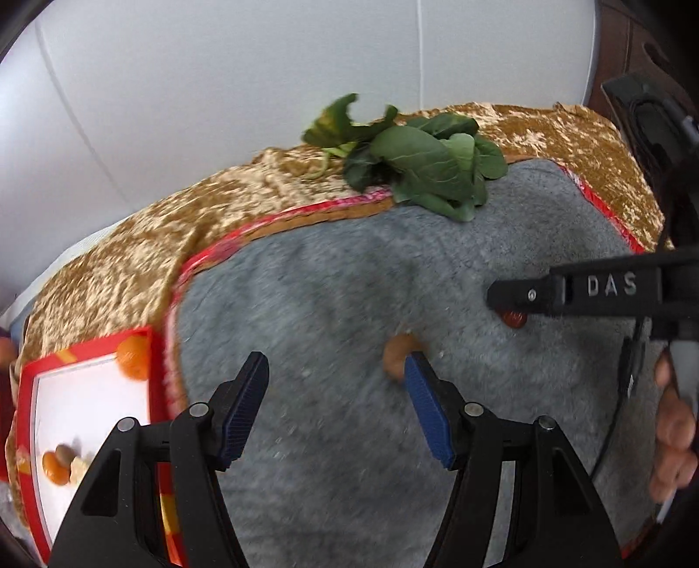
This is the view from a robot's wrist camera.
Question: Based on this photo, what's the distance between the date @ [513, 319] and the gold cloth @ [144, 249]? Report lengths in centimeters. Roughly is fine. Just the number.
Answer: 31

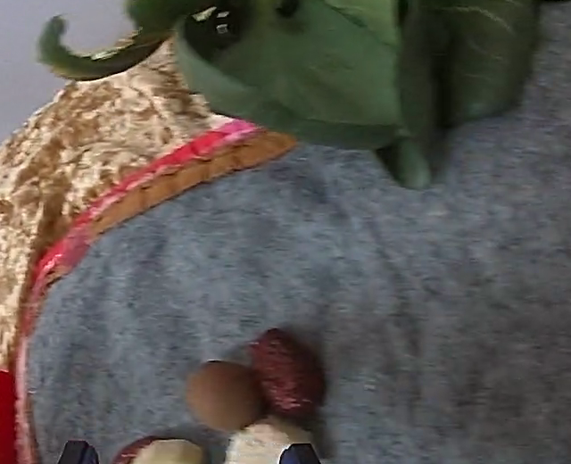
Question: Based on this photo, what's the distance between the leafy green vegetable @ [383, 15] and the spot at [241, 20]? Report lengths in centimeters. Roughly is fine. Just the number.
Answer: 6

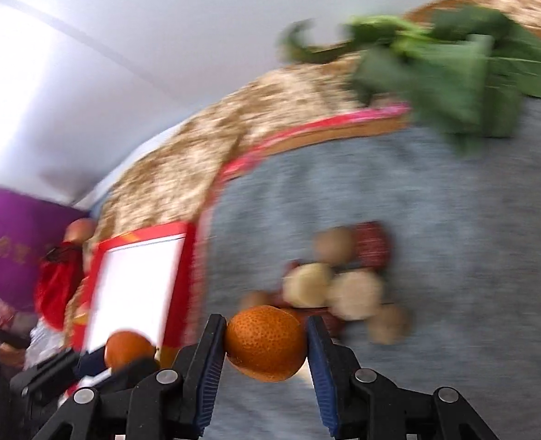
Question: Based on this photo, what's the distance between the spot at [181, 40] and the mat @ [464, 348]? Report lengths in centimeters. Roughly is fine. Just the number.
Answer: 38

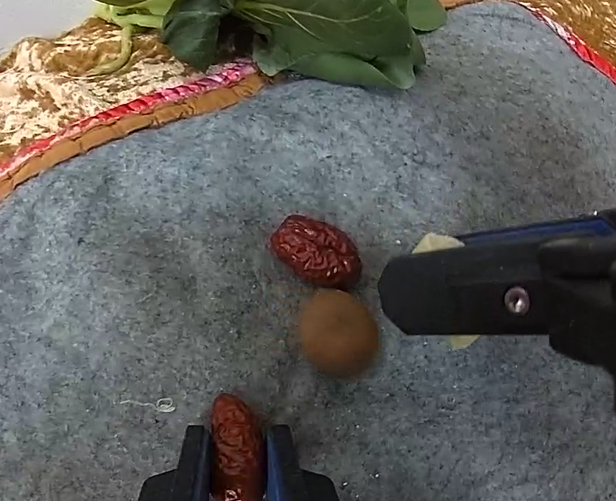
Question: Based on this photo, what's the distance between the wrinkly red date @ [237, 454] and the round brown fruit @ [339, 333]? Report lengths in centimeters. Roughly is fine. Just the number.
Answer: 4

